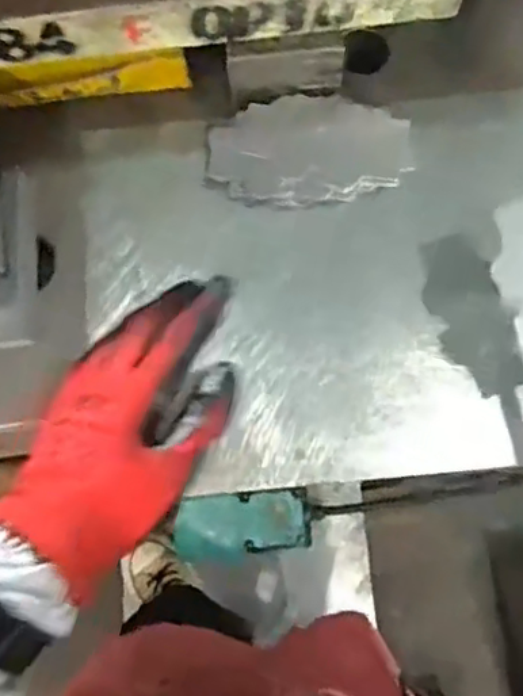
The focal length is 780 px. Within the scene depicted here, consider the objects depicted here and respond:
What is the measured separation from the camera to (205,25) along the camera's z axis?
0.450m

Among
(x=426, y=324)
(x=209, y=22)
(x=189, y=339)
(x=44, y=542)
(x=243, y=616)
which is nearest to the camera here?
(x=44, y=542)

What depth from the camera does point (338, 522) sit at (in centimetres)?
129.6

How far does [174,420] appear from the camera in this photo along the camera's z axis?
0.398m

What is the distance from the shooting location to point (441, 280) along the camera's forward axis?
1.718 feet

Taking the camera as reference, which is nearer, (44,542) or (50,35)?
(44,542)

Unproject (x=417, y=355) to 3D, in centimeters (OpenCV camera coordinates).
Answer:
(10.3, 0.4, 52.1)

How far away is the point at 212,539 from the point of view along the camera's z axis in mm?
1198

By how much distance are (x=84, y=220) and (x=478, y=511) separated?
3.327 feet

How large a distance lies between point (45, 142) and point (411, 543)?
3.233 feet

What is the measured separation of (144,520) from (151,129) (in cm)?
30.0

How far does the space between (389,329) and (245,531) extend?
0.758 meters

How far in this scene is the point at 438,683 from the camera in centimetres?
132.4

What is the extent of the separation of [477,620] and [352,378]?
0.960m

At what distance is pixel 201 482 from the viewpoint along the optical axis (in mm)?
505

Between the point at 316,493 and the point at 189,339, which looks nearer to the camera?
the point at 189,339

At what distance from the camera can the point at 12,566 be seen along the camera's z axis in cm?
35.7

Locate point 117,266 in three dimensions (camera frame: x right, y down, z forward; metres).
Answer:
(-0.100, -0.057, 0.541)

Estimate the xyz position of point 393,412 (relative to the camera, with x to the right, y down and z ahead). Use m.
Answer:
(0.086, 0.041, 0.518)

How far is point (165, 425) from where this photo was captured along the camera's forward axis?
395 millimetres

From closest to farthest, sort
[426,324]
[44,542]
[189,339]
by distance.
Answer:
[44,542], [189,339], [426,324]

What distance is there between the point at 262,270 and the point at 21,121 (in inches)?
8.04

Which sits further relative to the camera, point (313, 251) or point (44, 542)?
point (313, 251)
